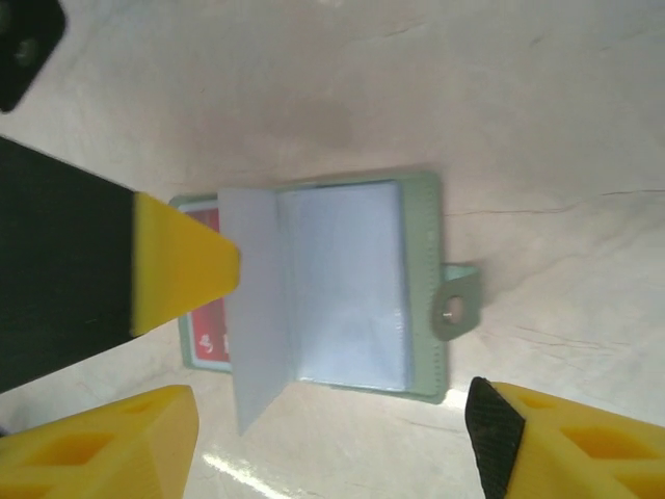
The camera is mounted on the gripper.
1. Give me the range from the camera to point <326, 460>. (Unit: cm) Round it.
Somewhere near 22cm.
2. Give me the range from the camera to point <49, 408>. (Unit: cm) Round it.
Somewhere near 33cm.
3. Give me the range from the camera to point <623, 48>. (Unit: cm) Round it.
Somewhere near 14cm.
